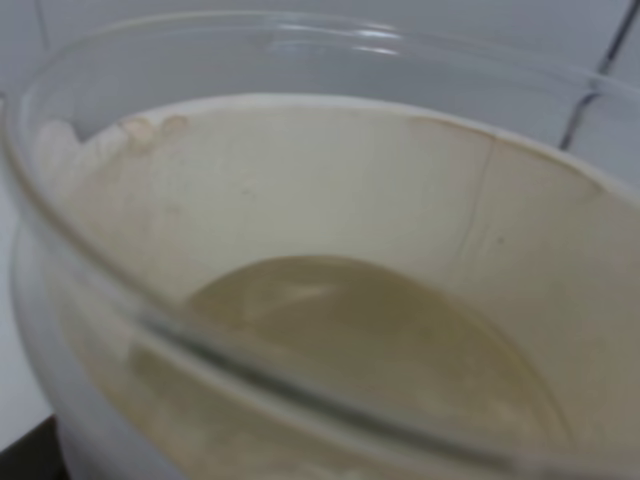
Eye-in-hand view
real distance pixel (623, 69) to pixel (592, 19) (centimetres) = 3
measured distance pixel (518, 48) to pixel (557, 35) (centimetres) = 2
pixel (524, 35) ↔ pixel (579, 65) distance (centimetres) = 3
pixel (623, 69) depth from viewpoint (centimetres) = 28
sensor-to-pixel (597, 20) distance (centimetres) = 28
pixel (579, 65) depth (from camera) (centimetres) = 29
